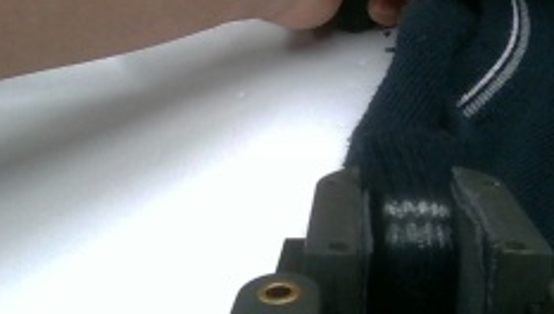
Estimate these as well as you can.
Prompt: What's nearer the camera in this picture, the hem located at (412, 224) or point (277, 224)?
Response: The hem located at (412, 224) is closer to the camera.

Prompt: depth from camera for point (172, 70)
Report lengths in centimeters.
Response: Approximately 24.6 cm.

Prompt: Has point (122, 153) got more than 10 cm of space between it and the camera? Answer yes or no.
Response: Yes

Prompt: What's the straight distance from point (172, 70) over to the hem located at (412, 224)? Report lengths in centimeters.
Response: Approximately 17.6 cm.

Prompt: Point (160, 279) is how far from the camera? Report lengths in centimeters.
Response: Its depth is about 16.0 cm.

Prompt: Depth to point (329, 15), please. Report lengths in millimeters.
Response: Somewhere near 219 mm.

